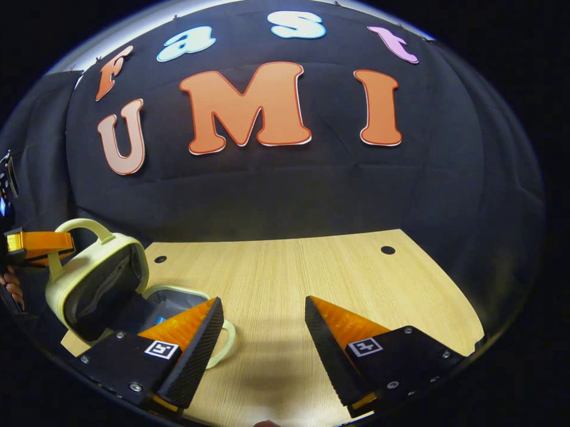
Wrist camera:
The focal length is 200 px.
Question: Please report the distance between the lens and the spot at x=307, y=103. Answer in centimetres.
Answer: The depth is 42.2 centimetres.

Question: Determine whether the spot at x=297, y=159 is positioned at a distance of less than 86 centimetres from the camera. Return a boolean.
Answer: true

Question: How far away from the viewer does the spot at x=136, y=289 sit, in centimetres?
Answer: That's 30.6 centimetres.

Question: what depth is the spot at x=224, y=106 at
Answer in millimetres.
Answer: About 417 millimetres.

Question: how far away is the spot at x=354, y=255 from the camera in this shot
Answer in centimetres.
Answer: The spot at x=354, y=255 sits about 56.2 centimetres away.

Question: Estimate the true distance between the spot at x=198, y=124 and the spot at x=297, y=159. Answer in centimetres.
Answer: That's roughly 30.3 centimetres.

